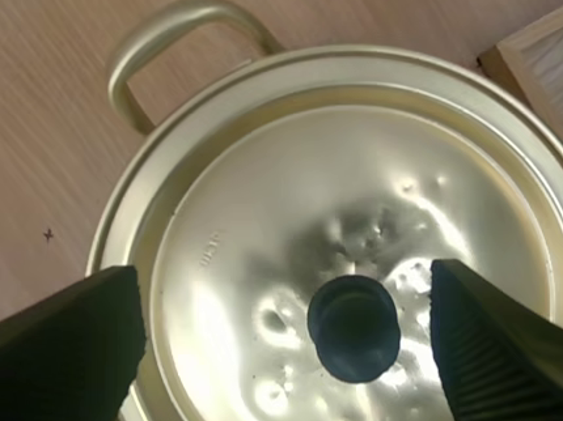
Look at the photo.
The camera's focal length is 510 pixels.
### I'm about to grab the black knob seen at 351,319. How wide is it? Measure in cm.
2.3

### So which is further, the black knob seen at 351,319 or the lid seen at 354,162?
lid

